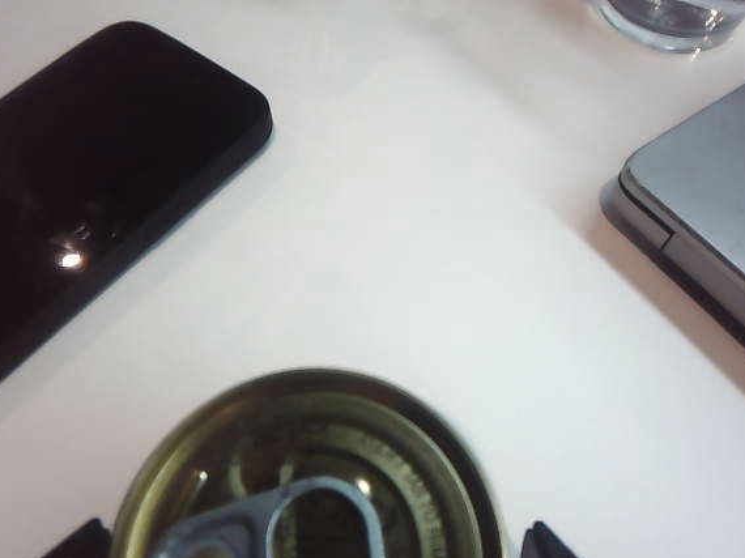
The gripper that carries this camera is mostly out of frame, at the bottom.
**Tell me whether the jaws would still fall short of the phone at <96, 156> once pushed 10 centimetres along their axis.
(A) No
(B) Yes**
B

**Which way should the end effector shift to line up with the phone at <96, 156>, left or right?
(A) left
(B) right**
A

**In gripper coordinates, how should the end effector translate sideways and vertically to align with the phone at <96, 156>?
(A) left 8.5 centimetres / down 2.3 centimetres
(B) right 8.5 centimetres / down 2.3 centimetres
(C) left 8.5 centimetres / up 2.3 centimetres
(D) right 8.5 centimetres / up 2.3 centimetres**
C

